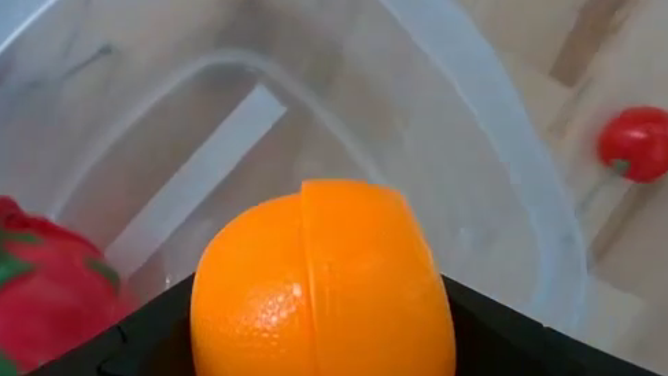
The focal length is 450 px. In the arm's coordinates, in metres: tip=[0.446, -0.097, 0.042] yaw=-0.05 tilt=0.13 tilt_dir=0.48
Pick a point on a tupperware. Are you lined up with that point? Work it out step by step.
Tupperware: at (499, 143)
Where the gripper would land: (324, 292)
Gap right in the picture ~ 0.073 m
Gap up in the picture ~ 0.030 m
Picture right, in the arm's axes = (cos(yaw), sin(yaw)) = (cos(-0.05), sin(-0.05)) = (0.999, -0.050)
Picture up, in the arm's axes = (-sin(yaw), cos(yaw)) = (0.050, 0.999)
Move = gap right * picture right + gap up * picture up = 0.073 * (0.999, -0.050) + 0.030 * (0.050, 0.999) = (0.074, 0.026) m
Target = tip + move = (0.446, -0.097) + (0.074, 0.026) = (0.520, -0.071) m
Distance to move = sqrt(0.074**2 + 0.026**2) = 0.078 m
Lined up (within 0.02 m)? 0.078 >= 0.02, so no
